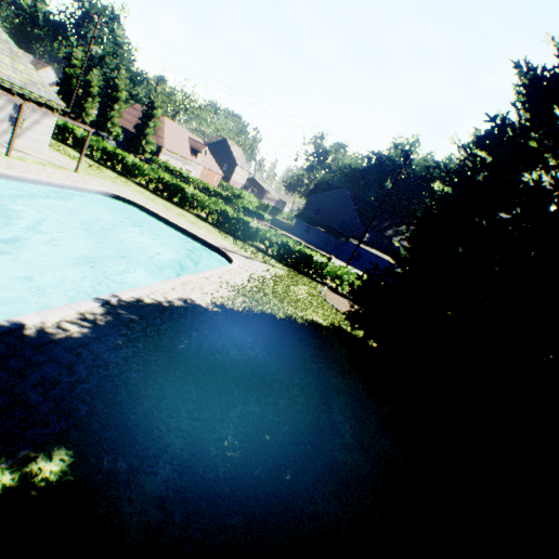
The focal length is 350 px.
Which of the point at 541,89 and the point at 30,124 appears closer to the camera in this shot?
the point at 541,89

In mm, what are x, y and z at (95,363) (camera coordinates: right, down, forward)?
(-3629, 1651, 6605)

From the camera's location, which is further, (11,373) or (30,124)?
(30,124)

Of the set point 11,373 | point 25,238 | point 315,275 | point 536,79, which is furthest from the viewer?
point 315,275

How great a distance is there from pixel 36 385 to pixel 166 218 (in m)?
18.0

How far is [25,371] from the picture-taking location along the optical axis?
5567 mm

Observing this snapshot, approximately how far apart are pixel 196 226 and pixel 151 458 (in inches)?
817

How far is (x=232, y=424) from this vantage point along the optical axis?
279 inches

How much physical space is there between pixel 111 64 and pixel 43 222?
4830cm

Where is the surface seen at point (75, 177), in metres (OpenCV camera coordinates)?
(-12.72, -6.37, 20.48)

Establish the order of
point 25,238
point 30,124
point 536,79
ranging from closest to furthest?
point 536,79, point 25,238, point 30,124

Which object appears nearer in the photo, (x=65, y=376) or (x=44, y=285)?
(x=65, y=376)

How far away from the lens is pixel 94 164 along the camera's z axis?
93.0 feet

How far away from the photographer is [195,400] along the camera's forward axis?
23.2 feet

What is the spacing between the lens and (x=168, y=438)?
5888 millimetres

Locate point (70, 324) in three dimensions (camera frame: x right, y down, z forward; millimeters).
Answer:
(-4588, 984, 7298)

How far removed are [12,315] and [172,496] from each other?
8.63m

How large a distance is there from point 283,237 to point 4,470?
25310mm

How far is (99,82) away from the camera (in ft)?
163

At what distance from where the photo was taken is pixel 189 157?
59124mm

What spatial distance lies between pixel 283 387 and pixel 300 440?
182 cm

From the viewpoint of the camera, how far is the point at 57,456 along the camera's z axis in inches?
181

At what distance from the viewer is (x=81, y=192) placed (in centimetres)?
1936
